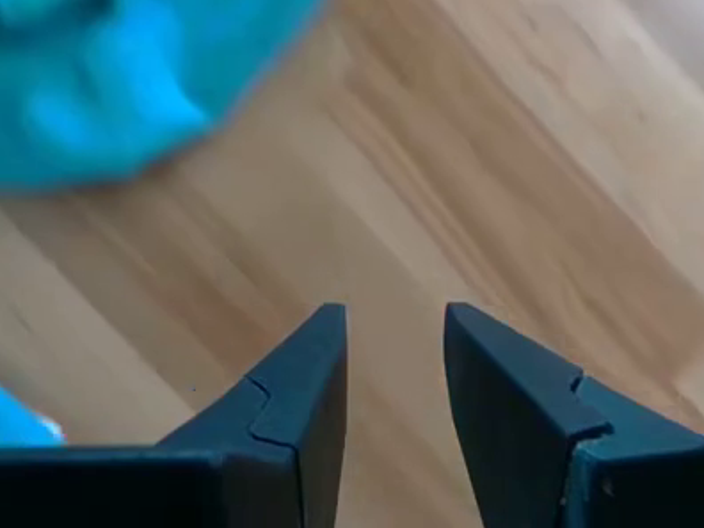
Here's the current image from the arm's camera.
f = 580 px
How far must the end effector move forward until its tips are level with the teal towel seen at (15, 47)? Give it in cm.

8.8 cm or so.

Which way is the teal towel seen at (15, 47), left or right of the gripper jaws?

Looks like left.

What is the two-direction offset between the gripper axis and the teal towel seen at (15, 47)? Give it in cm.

It's 11.4 cm left and 4.6 cm up in the gripper's frame.

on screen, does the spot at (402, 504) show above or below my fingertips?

In the picture, the spot at (402, 504) is below the fingertips.

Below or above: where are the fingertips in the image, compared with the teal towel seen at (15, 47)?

The fingertips appear below the teal towel seen at (15, 47) in the image.

